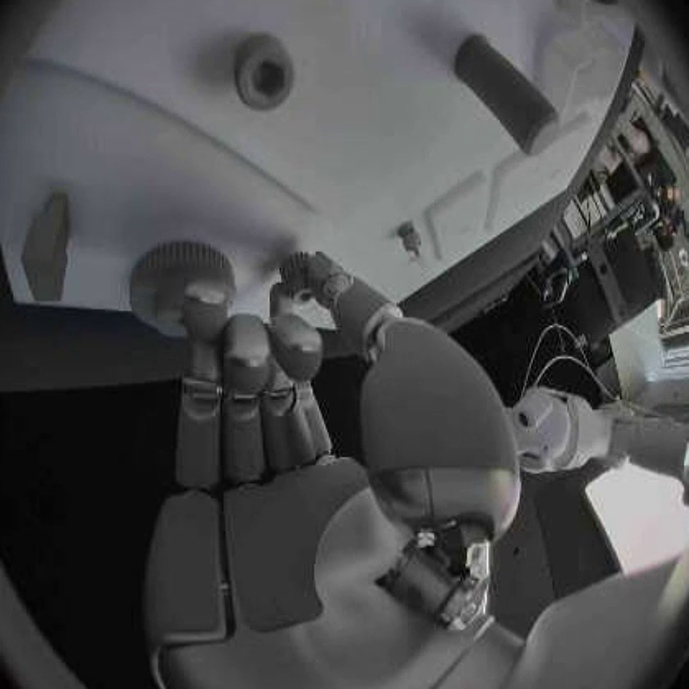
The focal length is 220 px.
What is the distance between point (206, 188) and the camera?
0.070 metres

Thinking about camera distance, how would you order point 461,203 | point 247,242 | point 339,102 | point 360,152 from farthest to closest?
1. point 461,203
2. point 247,242
3. point 360,152
4. point 339,102

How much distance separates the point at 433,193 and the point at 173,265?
0.158 m

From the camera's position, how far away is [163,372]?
7.62 inches

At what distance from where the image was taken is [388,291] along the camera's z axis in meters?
0.271

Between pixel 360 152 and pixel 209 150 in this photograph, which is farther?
pixel 360 152

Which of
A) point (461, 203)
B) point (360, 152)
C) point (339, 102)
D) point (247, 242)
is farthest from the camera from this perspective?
point (461, 203)

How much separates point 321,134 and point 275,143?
0.055 ft

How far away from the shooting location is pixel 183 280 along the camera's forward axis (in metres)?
0.087

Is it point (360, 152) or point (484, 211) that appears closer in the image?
point (360, 152)

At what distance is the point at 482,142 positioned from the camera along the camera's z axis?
0.097 meters

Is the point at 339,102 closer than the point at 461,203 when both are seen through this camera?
Yes

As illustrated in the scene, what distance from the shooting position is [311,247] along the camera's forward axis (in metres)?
0.134

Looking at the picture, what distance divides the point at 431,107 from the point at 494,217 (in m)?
0.177

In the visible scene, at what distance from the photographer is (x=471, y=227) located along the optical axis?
0.637 feet

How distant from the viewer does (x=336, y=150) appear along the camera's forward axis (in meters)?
0.072

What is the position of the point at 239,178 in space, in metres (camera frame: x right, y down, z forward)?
(-0.042, -0.054, 0.074)

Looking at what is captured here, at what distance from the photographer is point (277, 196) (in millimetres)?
91

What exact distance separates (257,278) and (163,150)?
91 millimetres

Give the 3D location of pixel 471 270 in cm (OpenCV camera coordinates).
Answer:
(24.8, -11.3, 38.6)

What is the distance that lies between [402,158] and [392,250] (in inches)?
3.63

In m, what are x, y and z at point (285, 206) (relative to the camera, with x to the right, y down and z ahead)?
(-0.029, -0.054, 0.098)

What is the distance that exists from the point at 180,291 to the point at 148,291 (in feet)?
0.060
